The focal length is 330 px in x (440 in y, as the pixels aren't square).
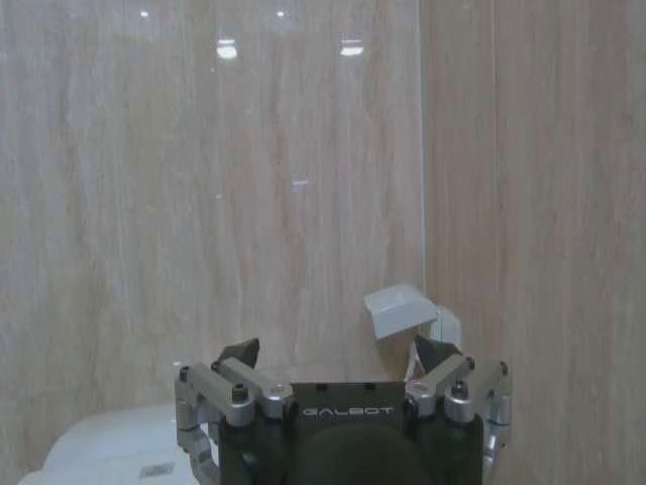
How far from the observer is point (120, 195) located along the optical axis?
63.9 centimetres

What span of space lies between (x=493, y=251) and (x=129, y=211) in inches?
25.59

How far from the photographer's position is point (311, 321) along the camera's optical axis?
2.247 ft

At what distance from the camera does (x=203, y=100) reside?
64.2 cm

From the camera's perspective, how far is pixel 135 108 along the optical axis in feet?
2.08

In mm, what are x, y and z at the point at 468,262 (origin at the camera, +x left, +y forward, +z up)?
(-233, 526, -21)

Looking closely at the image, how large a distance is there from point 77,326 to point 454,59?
0.80m

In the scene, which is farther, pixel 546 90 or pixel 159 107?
pixel 159 107

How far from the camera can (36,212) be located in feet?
2.06

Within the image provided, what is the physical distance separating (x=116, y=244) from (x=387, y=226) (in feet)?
1.78

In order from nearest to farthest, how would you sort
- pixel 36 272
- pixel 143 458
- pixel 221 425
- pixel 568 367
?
pixel 221 425
pixel 568 367
pixel 143 458
pixel 36 272

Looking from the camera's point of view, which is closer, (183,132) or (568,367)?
(568,367)

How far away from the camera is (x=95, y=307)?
64.6 centimetres

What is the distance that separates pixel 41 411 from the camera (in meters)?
0.65

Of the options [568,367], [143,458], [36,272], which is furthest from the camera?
[36,272]

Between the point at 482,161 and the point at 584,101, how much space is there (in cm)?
16.5

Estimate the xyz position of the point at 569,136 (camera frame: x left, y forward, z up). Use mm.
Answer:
(-253, 335, 83)

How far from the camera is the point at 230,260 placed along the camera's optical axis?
663 millimetres

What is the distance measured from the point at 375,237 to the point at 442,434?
565 mm

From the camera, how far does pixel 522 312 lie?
16.10 inches

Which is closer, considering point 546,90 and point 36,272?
point 546,90

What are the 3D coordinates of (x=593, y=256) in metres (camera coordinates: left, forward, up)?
(-0.259, 0.312, -0.009)

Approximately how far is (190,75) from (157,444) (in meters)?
0.50
